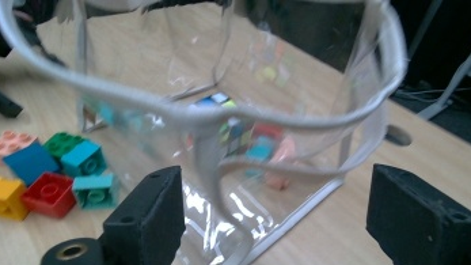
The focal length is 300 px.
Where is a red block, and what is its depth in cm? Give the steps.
Position in the image: (48, 199)
Opposite edges: (36, 180), (67, 211)
Size in the image = sqrt((67 - 36)^2 + (211 - 180)^2) = 44 px
Physical size: about 3.8 cm
Depth = focal length * physical size / size in the image = 300 * 3.8 / 44 = 25.9 cm
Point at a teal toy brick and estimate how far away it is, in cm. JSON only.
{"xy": [95, 189], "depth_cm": 26.3}
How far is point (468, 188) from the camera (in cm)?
37.2
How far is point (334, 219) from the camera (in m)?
0.308
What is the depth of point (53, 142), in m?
0.295
